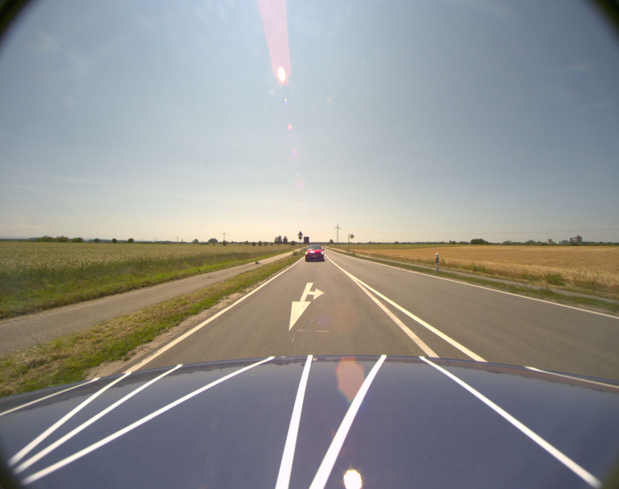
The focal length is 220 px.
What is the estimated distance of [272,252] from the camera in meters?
44.5

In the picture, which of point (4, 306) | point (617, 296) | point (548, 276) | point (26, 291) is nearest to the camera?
point (4, 306)

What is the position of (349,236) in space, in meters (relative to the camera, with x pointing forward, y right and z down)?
(33.19, 6.00, -1.64)

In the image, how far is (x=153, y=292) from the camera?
28.7ft

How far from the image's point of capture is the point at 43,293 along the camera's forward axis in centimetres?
719

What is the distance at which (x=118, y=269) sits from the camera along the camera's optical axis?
10.3 metres

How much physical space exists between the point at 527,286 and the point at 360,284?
10197 mm

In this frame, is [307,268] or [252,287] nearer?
[252,287]

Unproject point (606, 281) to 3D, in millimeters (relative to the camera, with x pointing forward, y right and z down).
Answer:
(10002, 13635, 1600)

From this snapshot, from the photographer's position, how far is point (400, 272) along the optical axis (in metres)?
12.1

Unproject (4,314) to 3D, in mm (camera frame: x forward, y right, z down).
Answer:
(5315, -7478, 1640)

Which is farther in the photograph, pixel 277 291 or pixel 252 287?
pixel 252 287

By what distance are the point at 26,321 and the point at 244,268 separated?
1260 centimetres

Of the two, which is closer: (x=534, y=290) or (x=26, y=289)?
(x=26, y=289)

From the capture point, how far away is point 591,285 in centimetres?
1029

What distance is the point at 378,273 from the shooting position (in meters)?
12.1

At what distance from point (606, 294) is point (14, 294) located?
73.9 ft

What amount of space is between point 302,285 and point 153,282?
679 centimetres

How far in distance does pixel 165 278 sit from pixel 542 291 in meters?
18.4

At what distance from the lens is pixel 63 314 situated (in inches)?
237

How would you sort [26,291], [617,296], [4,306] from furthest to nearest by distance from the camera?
[617,296] > [26,291] > [4,306]

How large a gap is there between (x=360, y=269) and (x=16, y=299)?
14.0 m

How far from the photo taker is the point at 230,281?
10.8 m
